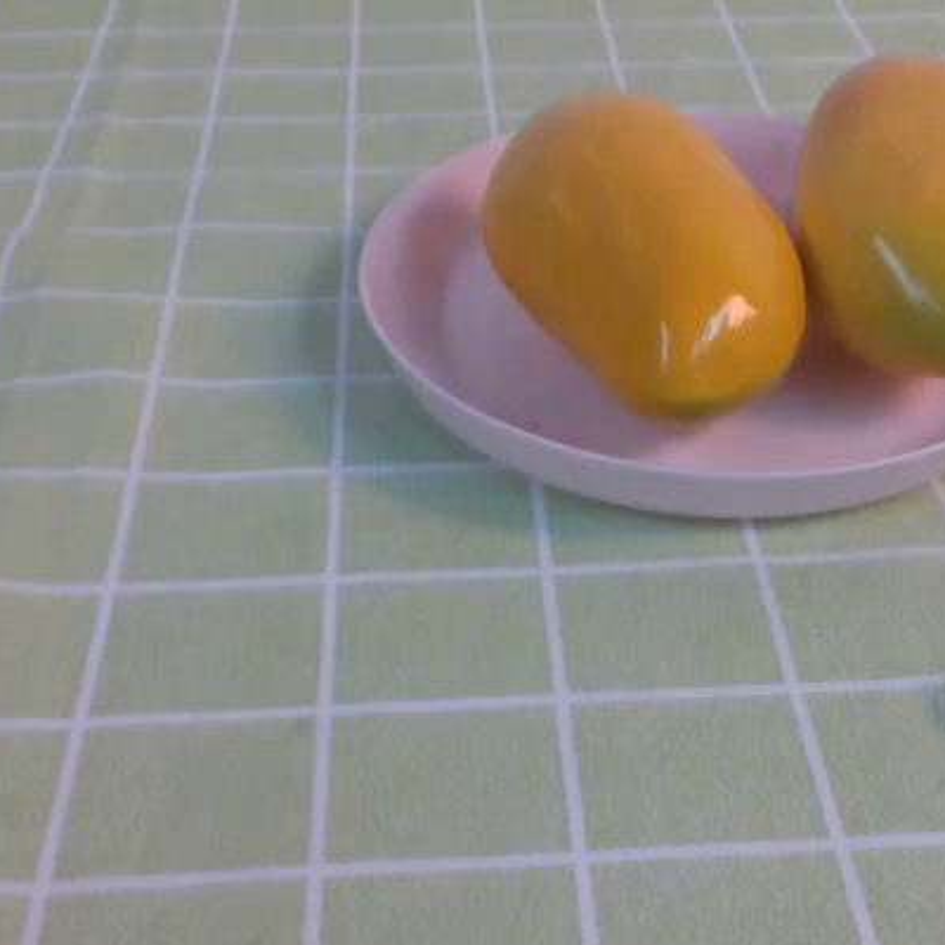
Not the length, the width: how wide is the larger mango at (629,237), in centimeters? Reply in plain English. Just about 6.2 centimetres.
